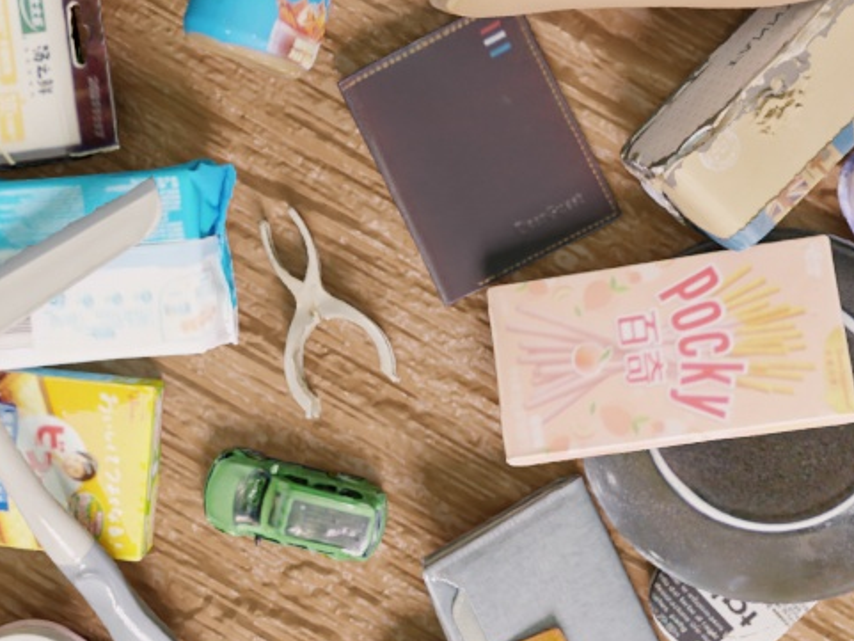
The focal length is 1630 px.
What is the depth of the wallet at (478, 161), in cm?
78.4
